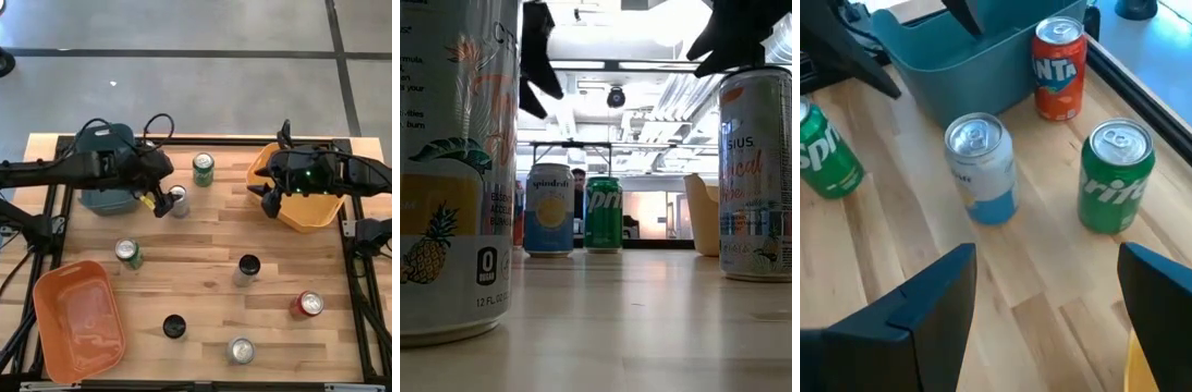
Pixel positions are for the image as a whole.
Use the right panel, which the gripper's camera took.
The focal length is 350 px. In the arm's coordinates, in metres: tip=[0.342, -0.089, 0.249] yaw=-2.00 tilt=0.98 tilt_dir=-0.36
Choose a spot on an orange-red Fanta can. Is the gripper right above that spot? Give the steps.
Orange-red Fanta can: pixel (1058, 69)
Spot straight below the gripper: (1057, 382)
Error right in the picture ~ 0.019 m
Error up in the picture ~ 0.313 m
Picture right, in the arm's axes = (cos(yaw), sin(yaw)) = (cos(-2.00), sin(-2.00)) = (-0.416, -0.909)
Picture up, in the arm's axes = (-sin(yaw), cos(yaw)) = (0.909, -0.416)
Move = error right * picture right + error up * picture up = 0.019 * (-0.416, -0.909) + 0.313 * (0.909, -0.416) = (0.277, -0.147) m
Target = tip + move = (0.342, -0.089) + (0.277, -0.147) = (0.619, -0.236) m
Distance to move = sqrt(0.277**2 + (-0.147)**2) = 0.314 m
Lined up (within 0.02 m)? 0.314 >= 0.02, so no
